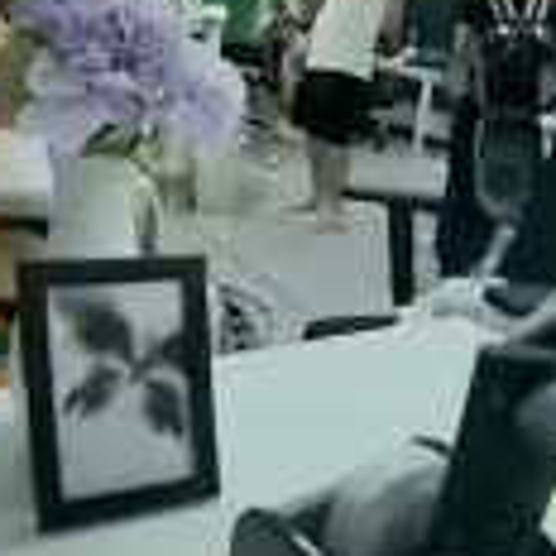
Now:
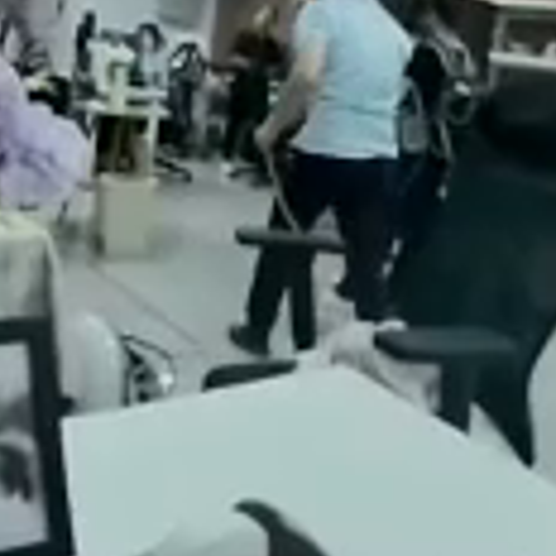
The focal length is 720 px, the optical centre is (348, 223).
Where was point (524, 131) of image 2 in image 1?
out of view
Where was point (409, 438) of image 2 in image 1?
hidden
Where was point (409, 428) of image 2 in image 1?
hidden
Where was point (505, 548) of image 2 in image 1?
out of view
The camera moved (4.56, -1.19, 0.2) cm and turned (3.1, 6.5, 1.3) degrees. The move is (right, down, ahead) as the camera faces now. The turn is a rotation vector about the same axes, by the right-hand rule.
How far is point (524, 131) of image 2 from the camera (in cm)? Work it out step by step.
In image 1: out of view, so can't triangulate
Depth ≈ 140.5 cm
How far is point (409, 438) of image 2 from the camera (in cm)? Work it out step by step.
In image 1: hidden, so can't triangulate
Depth ≈ 64.7 cm
